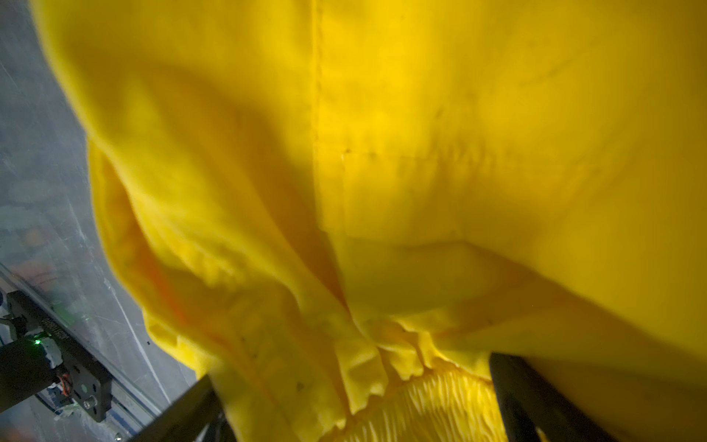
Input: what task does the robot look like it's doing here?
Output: It seems to be handling a garment, with the gripper at its gathered elastic edge.
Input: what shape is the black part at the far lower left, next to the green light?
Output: Roughly cylindrical
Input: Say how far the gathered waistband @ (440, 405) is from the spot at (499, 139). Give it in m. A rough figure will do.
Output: 0.11 m
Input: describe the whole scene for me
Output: A bright yellow piece of fabric with stitched seams and a gathered elastic edge fills most of the view. Dark gripper fingers show at the bottom edge. On the left there's a grey, scuffed surface and some dark hardware with a small green light.
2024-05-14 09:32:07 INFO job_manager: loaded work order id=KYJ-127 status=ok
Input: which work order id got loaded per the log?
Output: KYJ-127
